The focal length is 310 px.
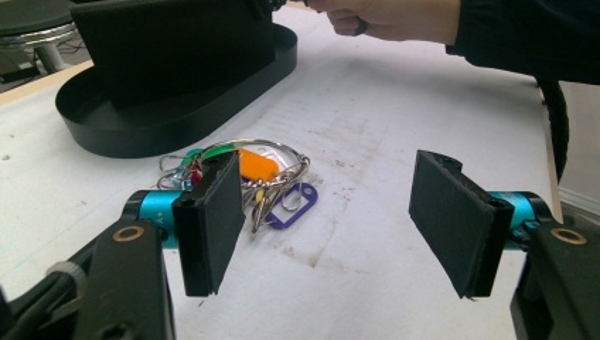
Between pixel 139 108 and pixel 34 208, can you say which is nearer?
pixel 34 208

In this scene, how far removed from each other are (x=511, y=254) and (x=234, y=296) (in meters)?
0.183

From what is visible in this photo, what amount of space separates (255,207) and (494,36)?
0.321 metres

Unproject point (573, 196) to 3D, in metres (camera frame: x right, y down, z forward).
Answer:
(1.029, 0.098, 1.147)

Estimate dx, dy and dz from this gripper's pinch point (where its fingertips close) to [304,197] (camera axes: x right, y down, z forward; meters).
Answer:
(-0.006, 0.013, 0.120)

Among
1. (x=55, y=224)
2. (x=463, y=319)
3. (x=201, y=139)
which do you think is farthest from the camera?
(x=201, y=139)

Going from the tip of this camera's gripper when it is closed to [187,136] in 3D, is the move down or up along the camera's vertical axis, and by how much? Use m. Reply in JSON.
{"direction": "up", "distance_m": 0.037}

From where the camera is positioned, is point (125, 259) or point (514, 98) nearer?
point (125, 259)

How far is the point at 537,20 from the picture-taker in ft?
1.016

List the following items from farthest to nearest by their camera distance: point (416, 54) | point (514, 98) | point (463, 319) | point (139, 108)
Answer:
point (416, 54)
point (514, 98)
point (139, 108)
point (463, 319)

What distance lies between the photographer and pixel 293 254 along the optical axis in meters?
0.200

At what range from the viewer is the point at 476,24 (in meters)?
0.337

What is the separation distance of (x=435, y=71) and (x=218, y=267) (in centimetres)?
41.3

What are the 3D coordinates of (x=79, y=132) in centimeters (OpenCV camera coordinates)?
(-18.2, -3.1, 25.2)

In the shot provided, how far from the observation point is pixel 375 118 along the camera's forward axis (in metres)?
0.321

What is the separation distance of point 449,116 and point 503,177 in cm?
9.4

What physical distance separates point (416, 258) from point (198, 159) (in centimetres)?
17.4

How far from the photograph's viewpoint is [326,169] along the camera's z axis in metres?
0.260

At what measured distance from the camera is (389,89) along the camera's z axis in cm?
36.7

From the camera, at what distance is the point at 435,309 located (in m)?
0.176

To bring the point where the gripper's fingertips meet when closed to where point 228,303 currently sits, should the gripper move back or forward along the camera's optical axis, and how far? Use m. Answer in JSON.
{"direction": "forward", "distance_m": 0.062}

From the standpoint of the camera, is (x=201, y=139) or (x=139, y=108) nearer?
(x=201, y=139)

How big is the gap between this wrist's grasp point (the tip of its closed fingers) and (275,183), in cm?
10.1

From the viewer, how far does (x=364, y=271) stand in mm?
192

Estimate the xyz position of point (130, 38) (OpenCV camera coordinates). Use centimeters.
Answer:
(-17.4, -13.5, 31.4)

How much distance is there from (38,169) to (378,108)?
12.57 inches

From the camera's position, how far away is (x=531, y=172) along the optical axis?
0.874 feet
